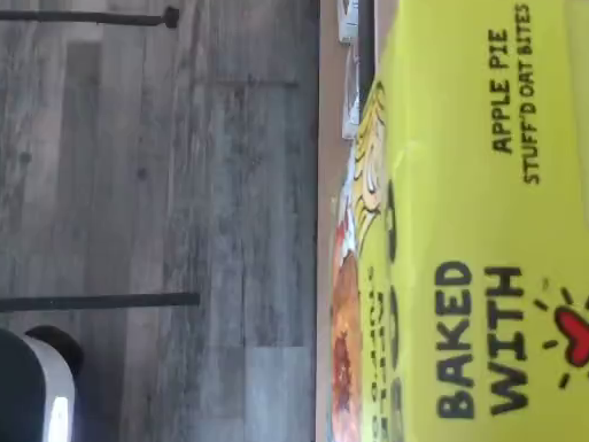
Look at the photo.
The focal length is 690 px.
Q1. From the camera, how far is the point at (x=212, y=263)? Tell me briefly.
A1. It's roughly 104.5 centimeters from the lens.

Q2. Along the viewing direction, how far away is the point at (x=106, y=194)? Tell me briefly.
A2. It's about 107.3 centimeters away.

Q3. I want to know how far the point at (x=262, y=271) is from the camera. Tell me briefly.
A3. Roughly 104.3 centimeters from the viewpoint.

Q4. How far away does the point at (x=303, y=223) sit from the point where this was shot? Tell me briefly.
A4. Depth: 106.6 centimeters.

Q5. what's the real distance the point at (x=212, y=263) to the point at (x=315, y=176)
Tell me briefly.
A5. roughly 21.0 centimeters

Q6. How far does the point at (x=315, y=176) lie from the point of view of this shot? Tell me briefly.
A6. Estimated at 108.9 centimeters.

